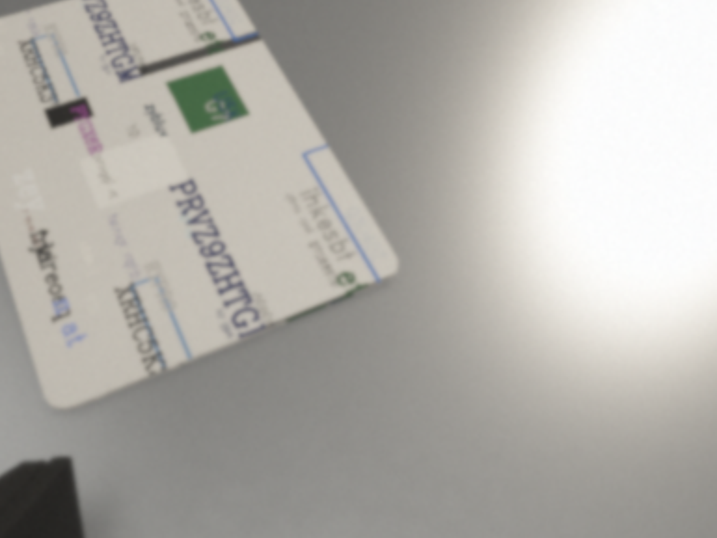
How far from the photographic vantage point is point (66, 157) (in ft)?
0.493

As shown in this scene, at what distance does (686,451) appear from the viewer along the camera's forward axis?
0.117 metres

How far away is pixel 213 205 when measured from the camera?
0.143 meters

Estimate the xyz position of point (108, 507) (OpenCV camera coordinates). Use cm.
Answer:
(-3.2, 3.1, 11.6)

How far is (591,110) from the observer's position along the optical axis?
155 millimetres

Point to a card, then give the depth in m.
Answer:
(151, 181), 0.147 m

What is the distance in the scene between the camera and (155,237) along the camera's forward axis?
14.0 cm

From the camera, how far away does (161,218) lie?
0.466 feet

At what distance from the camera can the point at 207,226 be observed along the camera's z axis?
0.141 m

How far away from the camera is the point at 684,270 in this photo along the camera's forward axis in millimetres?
134
